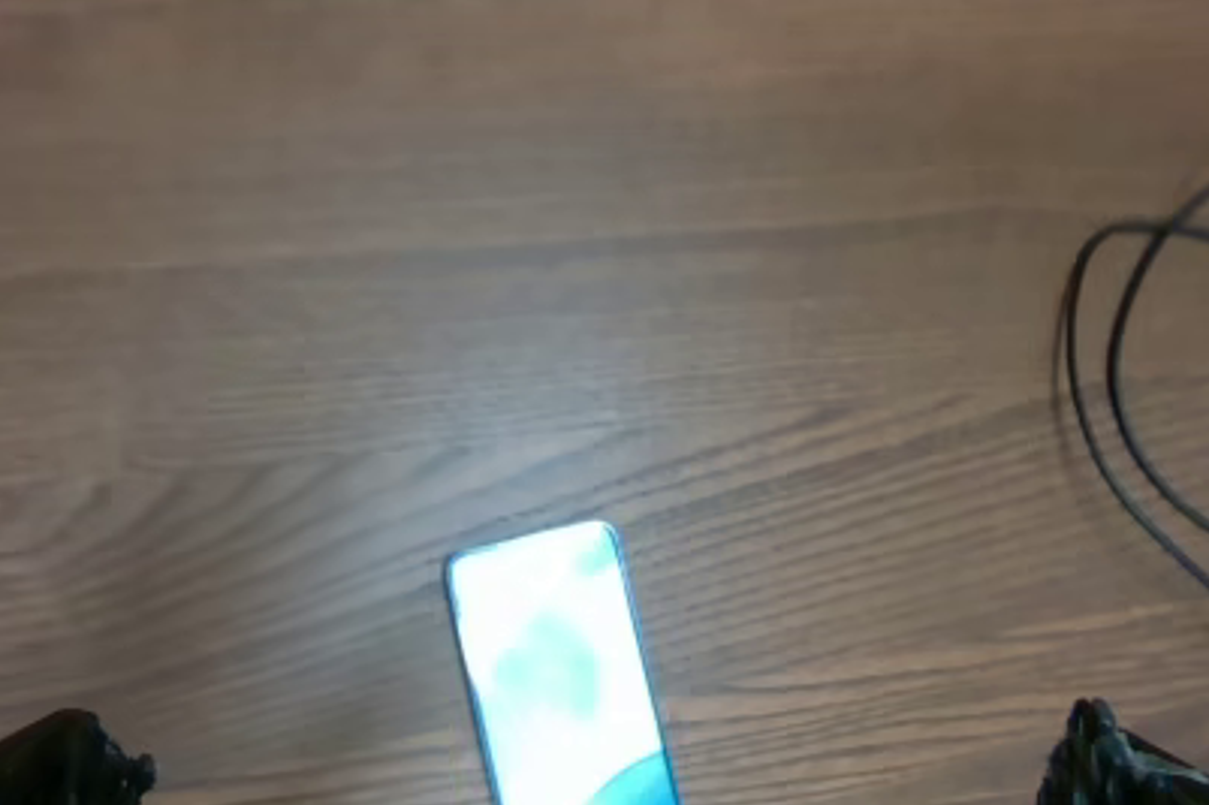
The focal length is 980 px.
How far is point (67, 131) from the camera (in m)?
0.417
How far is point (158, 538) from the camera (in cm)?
39.4
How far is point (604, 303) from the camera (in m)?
0.461
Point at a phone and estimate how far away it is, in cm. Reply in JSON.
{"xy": [538, 586], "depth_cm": 41.8}
